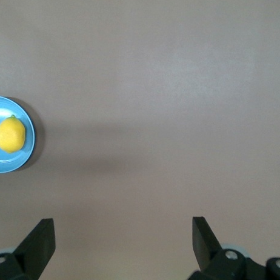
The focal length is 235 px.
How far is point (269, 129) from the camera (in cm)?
58.7
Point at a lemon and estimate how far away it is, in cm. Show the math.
Position in the image: (11, 135)
Edge pixels: (0, 124), (22, 147)
Span in the image = sqrt((22 - 0)^2 + (147 - 124)^2) = 32 px
Physical span: about 7.3 cm
Distance from the camera = focal length * physical span / span in the image = 235 * 7.3 / 32 = 53.6 cm
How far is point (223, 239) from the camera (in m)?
0.636
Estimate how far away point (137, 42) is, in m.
0.568
